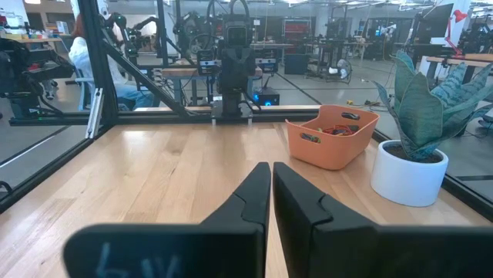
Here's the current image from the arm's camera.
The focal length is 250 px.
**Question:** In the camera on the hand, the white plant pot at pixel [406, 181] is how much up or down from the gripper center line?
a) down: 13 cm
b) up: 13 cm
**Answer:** a

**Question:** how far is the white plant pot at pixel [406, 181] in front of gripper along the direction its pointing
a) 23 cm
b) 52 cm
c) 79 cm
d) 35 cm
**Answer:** a

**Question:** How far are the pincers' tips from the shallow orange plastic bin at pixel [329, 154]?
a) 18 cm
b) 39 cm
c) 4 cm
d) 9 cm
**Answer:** b

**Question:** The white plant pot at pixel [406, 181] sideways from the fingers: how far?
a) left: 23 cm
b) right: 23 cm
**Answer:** b

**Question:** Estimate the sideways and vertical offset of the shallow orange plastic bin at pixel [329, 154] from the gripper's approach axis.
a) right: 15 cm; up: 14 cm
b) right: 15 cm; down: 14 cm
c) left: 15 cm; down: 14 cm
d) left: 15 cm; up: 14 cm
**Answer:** b

